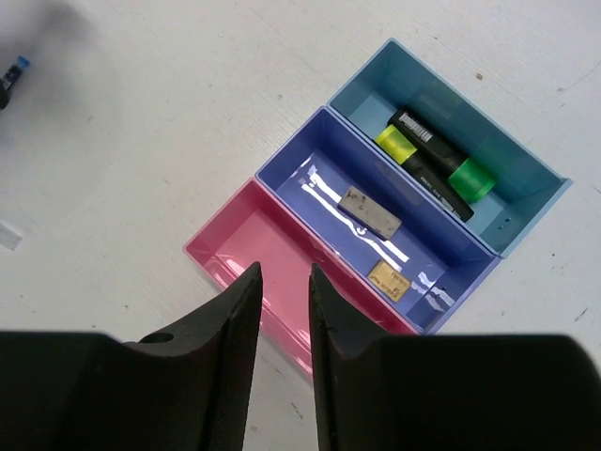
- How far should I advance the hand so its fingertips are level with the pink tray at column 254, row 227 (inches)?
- 5.1 inches.
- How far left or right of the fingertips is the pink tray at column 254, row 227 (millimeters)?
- Something like 37 millimeters to the left.
